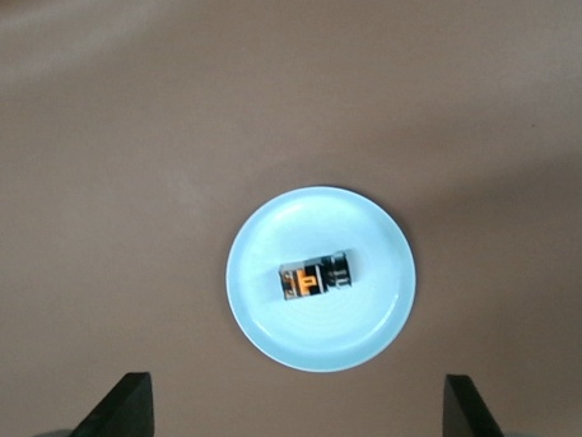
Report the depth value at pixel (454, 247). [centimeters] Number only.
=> 48.7
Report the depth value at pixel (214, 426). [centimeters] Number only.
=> 53.0
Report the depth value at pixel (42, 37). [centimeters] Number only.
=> 50.0
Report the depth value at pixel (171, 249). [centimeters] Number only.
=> 51.2
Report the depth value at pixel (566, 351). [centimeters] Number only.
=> 48.8
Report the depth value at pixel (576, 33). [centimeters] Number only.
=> 45.3
